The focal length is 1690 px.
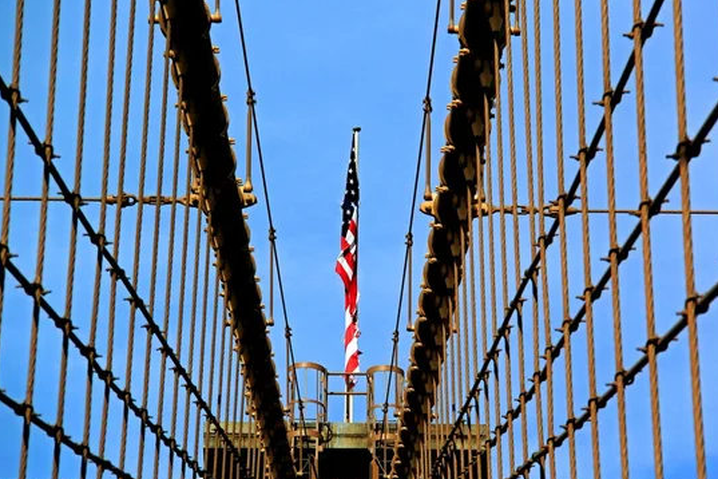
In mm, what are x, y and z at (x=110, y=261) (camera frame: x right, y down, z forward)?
(-1370, 122, 9286)

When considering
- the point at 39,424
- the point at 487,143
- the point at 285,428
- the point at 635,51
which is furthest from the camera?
the point at 285,428

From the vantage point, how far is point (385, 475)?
20.4 metres

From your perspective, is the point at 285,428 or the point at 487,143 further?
the point at 285,428

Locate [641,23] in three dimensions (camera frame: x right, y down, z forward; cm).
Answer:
(105, -80, 628)

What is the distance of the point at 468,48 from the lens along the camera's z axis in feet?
33.7

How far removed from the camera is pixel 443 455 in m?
15.4

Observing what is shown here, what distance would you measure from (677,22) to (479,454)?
6923 mm

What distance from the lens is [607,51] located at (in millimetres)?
6979

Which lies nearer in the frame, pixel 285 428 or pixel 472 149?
pixel 472 149

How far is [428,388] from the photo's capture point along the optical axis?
1605 centimetres

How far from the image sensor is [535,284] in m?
9.34

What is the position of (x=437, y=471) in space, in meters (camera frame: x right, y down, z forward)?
(0.76, 2.23, 16.24)

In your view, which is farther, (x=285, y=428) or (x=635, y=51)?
(x=285, y=428)

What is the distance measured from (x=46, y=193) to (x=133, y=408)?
3036 millimetres

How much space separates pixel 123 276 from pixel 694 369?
16.1 feet

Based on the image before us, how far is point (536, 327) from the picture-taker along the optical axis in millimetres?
9234

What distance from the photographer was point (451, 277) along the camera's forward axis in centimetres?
1341

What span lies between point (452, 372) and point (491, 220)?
120 inches

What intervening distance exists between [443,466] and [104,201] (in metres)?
7.78

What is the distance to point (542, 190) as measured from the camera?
8.74 metres

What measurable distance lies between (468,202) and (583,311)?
4530mm

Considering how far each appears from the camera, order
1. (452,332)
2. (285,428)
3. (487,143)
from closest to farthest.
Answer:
(487,143)
(452,332)
(285,428)
